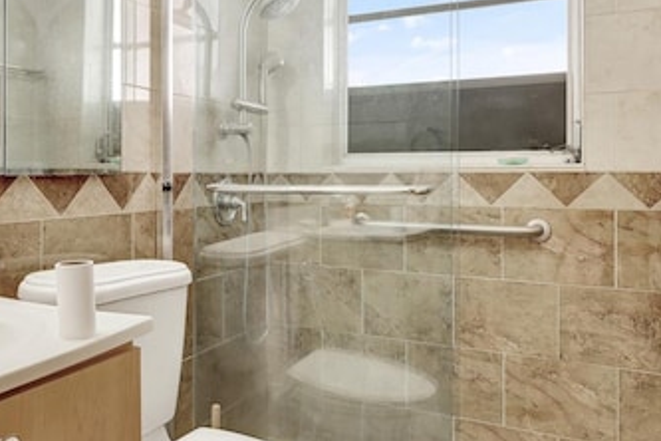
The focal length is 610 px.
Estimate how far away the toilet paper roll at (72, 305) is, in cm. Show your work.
Opposite edges: (74, 260), (78, 341)
Physical size ≈ 12.1 cm
Size in the image = √((78 − 74)² + (341 − 260)²) = 81 px
Depth = focal length × physical size / size in the image = 610 × 12.1 / 81 = 91.1 cm
